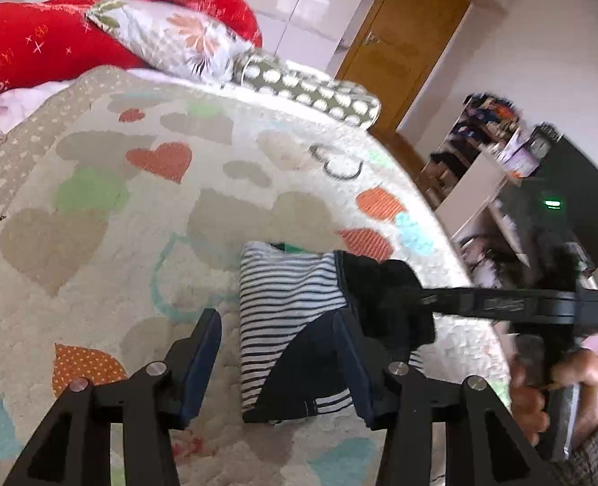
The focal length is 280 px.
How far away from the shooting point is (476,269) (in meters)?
1.387

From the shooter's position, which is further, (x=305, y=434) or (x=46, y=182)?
(x=46, y=182)

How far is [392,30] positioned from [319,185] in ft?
9.496

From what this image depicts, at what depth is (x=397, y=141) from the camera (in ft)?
9.690

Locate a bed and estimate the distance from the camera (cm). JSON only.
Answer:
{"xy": [236, 175], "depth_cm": 36.2}

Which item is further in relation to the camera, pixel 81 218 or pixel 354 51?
pixel 354 51

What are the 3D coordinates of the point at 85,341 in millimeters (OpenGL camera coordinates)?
(-159, -75, -151)

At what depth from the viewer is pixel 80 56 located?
35.6 cm

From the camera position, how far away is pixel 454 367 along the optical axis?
0.950ft

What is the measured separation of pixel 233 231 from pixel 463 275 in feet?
1.423

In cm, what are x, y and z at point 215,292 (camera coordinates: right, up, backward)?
(-7.4, -4.5, -23.5)

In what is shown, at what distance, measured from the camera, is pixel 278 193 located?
37.2 cm

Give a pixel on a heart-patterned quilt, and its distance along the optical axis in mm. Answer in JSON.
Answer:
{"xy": [92, 228], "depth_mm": 216}

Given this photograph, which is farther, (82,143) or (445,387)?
(82,143)

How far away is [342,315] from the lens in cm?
11.1

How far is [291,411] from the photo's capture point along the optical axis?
6.64 inches

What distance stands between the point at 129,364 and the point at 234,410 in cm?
8.6

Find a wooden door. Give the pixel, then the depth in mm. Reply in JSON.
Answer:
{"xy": [404, 31], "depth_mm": 2142}

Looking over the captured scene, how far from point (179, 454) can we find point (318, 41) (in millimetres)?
2345

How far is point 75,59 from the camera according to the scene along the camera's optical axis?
0.350m
